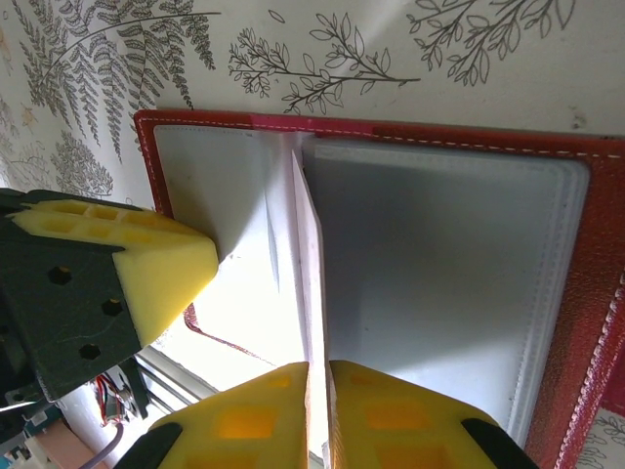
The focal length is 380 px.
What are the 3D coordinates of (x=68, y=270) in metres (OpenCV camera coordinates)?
(-0.072, 0.011, 0.110)

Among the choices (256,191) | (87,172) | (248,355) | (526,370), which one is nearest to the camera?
(526,370)

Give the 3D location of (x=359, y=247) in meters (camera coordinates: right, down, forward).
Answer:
(0.013, 0.004, 0.110)

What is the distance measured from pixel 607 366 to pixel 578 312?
1.5cm

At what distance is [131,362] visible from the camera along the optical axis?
0.989ft

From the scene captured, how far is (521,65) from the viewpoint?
72 mm

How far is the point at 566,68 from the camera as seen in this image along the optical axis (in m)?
0.068

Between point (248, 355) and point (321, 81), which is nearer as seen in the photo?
point (321, 81)

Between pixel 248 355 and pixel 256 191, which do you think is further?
pixel 248 355

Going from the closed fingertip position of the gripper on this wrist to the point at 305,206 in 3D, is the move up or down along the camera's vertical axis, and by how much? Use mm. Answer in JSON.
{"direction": "up", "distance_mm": 43}

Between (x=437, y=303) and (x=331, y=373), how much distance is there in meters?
0.037

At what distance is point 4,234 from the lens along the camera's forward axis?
0.106 metres

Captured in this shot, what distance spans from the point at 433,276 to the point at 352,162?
0.119 ft

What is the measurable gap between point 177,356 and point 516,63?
9.35 inches

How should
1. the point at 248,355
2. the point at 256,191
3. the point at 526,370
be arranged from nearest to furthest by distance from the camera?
the point at 526,370, the point at 256,191, the point at 248,355

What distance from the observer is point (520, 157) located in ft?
0.253

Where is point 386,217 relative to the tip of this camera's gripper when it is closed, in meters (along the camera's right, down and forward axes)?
(0.017, -0.040, 0.007)

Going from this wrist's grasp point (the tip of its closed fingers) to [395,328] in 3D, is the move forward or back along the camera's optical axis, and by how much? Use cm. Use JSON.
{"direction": "forward", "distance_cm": 2.2}

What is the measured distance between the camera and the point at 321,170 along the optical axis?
107mm

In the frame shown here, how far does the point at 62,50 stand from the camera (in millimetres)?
169

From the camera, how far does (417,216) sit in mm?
95

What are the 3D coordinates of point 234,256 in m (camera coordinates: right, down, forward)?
(-0.031, 0.008, 0.145)

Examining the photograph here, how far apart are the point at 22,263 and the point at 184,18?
8.7 cm

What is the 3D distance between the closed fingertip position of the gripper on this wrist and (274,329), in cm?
6.0

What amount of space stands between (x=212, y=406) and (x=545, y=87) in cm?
8.6

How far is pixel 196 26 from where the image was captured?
116 mm

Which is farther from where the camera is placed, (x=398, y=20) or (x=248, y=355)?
(x=248, y=355)
